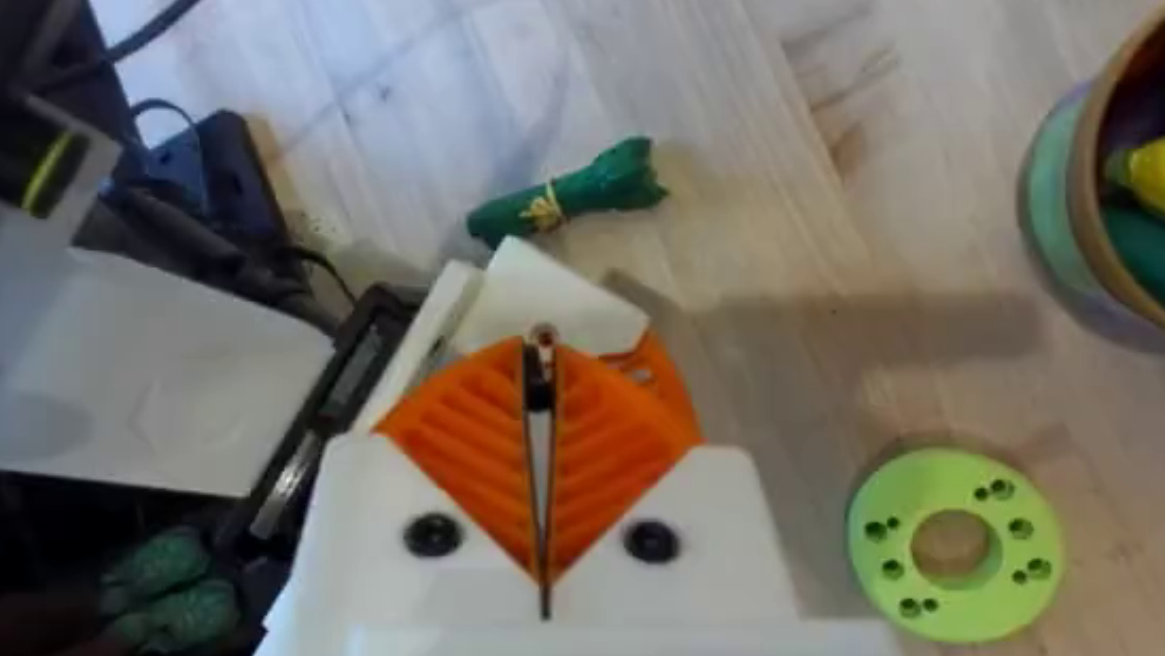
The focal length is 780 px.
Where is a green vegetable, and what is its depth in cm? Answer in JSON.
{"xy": [565, 192], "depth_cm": 39.2}
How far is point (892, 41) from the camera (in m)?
0.369
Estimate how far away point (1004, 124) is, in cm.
35.8
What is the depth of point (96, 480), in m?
0.203
